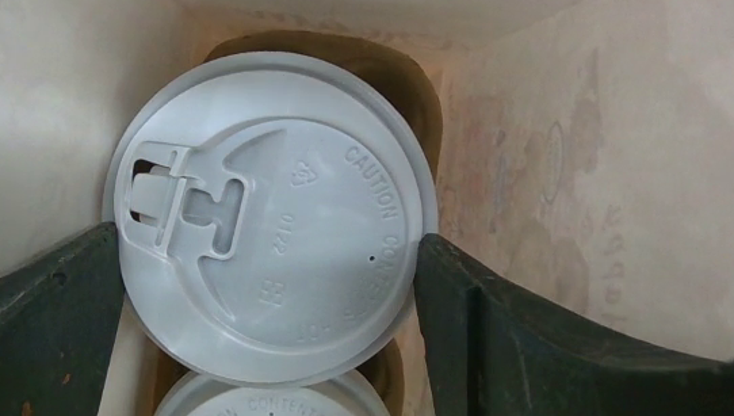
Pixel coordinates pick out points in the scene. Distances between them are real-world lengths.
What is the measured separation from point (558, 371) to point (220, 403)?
10.5 centimetres

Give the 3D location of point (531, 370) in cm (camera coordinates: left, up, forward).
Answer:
(-2.0, -2.0, 7.8)

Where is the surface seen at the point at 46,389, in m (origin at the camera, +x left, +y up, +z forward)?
(0.056, -0.032, 0.097)

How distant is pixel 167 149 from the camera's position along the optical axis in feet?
0.444

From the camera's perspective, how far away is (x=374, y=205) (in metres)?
0.147

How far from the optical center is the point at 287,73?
13.9cm

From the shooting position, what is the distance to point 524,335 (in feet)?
0.274

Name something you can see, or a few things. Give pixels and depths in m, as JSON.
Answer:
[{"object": "lidded cup", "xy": [293, 199], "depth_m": 0.144}]

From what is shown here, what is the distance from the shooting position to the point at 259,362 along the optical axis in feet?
0.475

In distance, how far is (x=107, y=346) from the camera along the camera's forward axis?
0.421 ft

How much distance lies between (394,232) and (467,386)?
1.99 inches

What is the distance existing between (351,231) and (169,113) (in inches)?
2.10

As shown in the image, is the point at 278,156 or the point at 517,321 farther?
the point at 278,156

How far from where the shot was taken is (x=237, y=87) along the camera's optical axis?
0.137m

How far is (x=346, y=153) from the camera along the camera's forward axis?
14.4 cm

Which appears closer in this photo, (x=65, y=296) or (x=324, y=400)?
(x=65, y=296)

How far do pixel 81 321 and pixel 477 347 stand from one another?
0.076 meters
